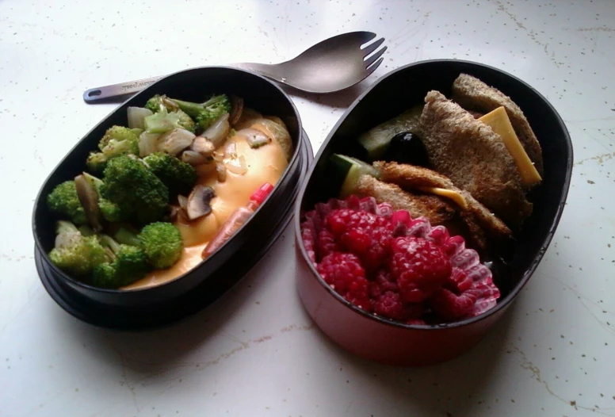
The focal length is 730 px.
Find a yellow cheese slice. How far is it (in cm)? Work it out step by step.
Pixel: (512, 144)
Opposite edges: (492, 111), (536, 183)
Apparent size = √((536 - 492)² + (183 - 111)²) = 84 px
Actual size ≈ 4.0 cm
Depth = focal length · actual size / apparent size = 730 · 4.0 / 84 = 34.8 cm
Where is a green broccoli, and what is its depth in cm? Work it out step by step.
Pixel: (135, 189)
Opposite edges: (107, 163), (162, 216)
Apparent size = √((162 - 107)² + (216 - 163)²) = 76 px
Actual size ≈ 3.6 cm
Depth = focal length · actual size / apparent size = 730 · 3.6 / 76 = 34.6 cm
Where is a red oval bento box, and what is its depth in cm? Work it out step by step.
Pixel: (527, 242)
Opposite edges: (360, 354), (501, 71)
Apparent size = √((501 - 360)² + (354 - 71)²) = 316 px
Actual size ≈ 15.0 cm
Depth = focal length · actual size / apparent size = 730 · 15.0 / 316 = 34.7 cm
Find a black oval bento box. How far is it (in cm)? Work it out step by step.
Pixel: (223, 259)
Opposite edges: (78, 316), (287, 95)
Apparent size = √((287 - 78)² + (316 - 95)²) = 304 px
Actual size ≈ 14.2 cm
Depth = focal length · actual size / apparent size = 730 · 14.2 / 304 = 34.1 cm
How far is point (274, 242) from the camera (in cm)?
36.3
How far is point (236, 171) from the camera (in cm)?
36.6
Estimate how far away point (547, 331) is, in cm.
33.9
